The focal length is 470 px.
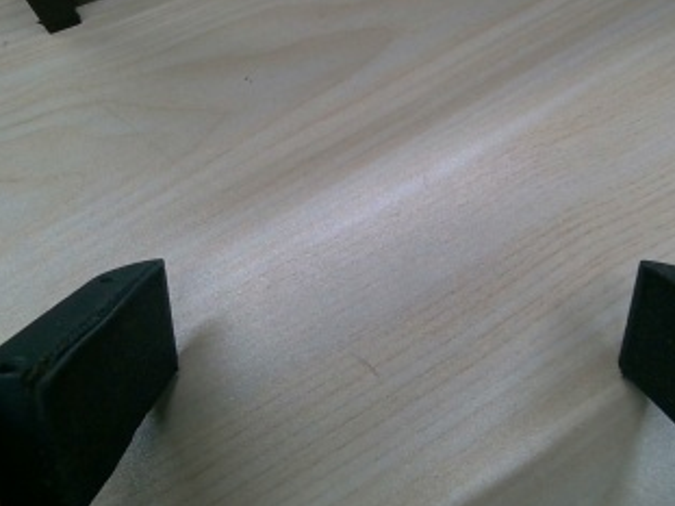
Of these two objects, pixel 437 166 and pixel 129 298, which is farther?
pixel 437 166

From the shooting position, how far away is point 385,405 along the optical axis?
12.2 centimetres

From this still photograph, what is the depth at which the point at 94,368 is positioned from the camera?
72 millimetres

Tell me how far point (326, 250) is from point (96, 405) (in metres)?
0.083

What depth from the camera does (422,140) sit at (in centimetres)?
16.5

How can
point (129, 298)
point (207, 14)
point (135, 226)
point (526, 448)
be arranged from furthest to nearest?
1. point (207, 14)
2. point (135, 226)
3. point (526, 448)
4. point (129, 298)

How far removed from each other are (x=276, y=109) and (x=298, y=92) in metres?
0.012

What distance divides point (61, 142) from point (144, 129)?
0.095ft

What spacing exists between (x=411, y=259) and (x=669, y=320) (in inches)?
2.82

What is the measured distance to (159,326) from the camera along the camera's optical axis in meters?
0.094

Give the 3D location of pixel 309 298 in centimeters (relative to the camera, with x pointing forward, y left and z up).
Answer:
(13.8, 0.8, -1.3)

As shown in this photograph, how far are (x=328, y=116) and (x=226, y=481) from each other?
122mm

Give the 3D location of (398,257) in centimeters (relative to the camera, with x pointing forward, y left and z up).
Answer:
(14.3, -1.9, -0.1)

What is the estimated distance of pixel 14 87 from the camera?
0.184m

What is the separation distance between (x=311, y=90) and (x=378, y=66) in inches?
1.13

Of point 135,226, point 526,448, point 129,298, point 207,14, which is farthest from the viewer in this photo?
point 207,14

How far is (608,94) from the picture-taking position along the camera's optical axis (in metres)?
0.172

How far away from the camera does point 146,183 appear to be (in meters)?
0.160

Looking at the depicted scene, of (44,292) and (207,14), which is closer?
(44,292)

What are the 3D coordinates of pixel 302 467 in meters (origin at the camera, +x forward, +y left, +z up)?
(0.116, 0.008, -0.053)

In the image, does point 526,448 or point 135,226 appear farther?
point 135,226

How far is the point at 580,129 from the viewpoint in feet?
0.541

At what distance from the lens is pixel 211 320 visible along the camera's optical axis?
13.6 centimetres
